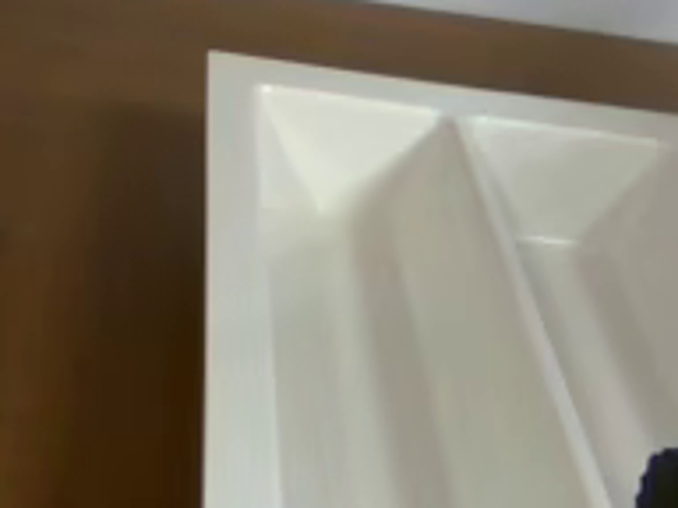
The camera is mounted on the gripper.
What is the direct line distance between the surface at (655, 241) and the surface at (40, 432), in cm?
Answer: ~23.6 cm
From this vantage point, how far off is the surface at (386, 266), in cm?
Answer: About 42.7 cm.
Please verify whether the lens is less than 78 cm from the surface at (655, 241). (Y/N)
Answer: Y.
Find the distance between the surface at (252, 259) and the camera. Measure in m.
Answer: Maybe 0.325 m.
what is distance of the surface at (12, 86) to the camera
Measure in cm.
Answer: It's 47.1 cm away.
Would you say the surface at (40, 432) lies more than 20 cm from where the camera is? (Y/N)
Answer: Y.
